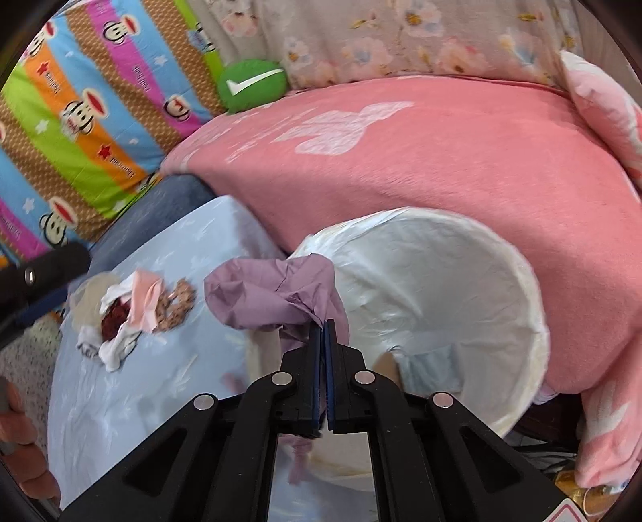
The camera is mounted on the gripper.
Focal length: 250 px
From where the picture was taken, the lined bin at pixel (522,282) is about 16cm away.
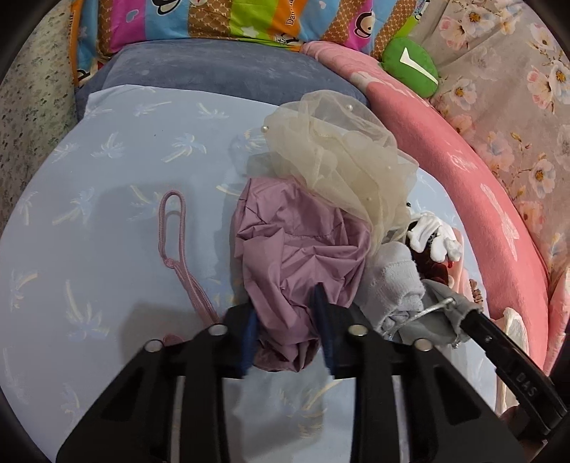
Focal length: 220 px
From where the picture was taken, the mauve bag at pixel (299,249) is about 13cm away.
